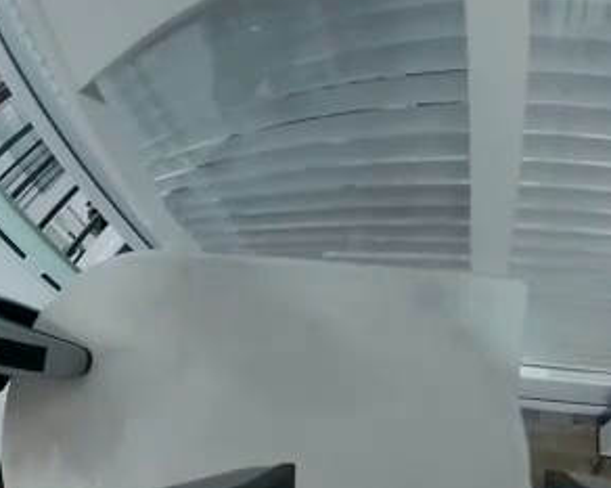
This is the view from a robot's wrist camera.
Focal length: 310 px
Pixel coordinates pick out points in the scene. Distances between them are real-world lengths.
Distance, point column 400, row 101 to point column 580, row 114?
12.1 cm.
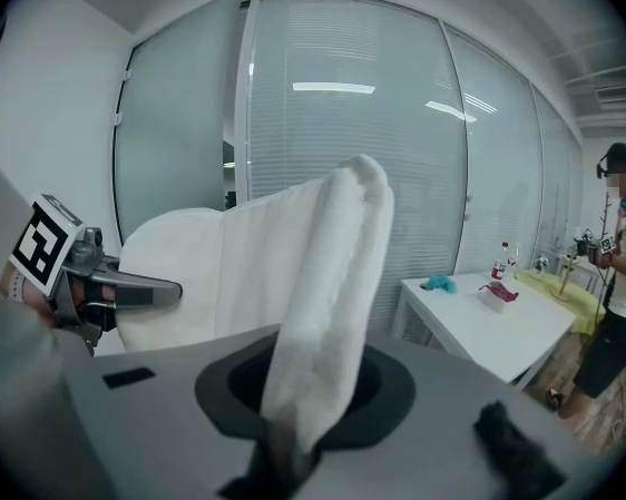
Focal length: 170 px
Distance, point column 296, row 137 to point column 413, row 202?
60.6 cm.
